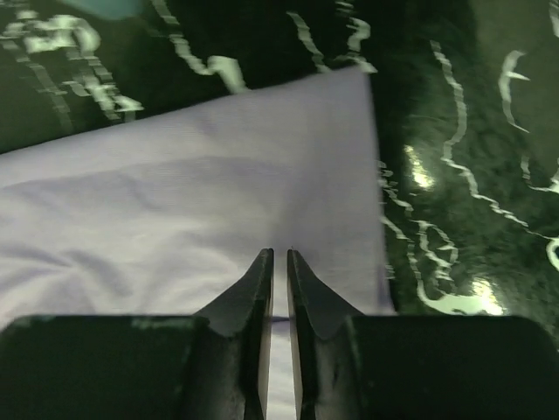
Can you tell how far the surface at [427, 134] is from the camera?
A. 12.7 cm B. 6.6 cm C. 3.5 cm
A
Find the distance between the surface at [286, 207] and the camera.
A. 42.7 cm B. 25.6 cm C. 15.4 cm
C
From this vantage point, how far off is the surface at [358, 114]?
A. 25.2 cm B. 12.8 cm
B
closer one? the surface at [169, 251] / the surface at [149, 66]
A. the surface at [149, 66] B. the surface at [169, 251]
A
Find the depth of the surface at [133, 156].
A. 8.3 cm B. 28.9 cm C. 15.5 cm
C
